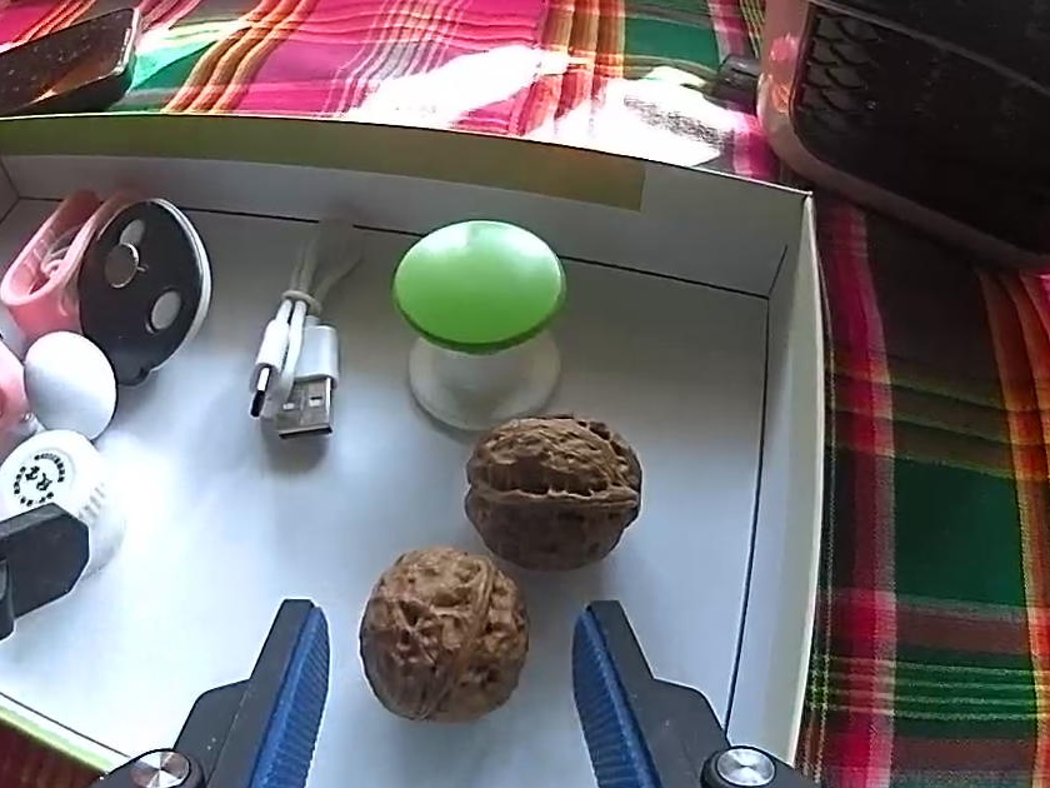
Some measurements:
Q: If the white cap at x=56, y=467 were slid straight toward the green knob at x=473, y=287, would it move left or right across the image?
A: Right
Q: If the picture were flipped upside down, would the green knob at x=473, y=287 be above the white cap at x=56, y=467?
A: No
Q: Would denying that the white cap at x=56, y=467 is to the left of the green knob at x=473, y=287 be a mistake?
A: Yes
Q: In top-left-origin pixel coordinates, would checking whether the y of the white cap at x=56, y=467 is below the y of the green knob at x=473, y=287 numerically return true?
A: No
